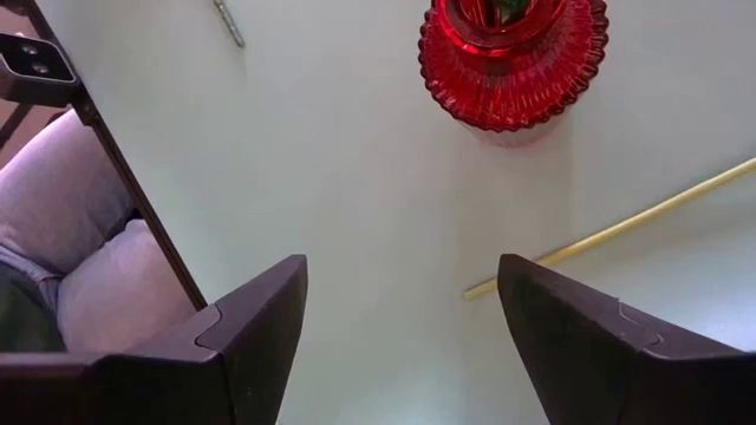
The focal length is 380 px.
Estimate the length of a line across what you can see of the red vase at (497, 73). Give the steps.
Actual span ~ 5.4 cm
Edges: (421, 73), (597, 73)
Apparent span = 597 - 421 = 176 px
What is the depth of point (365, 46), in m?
0.232
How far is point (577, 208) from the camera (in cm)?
20.2
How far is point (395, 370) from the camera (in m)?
0.246
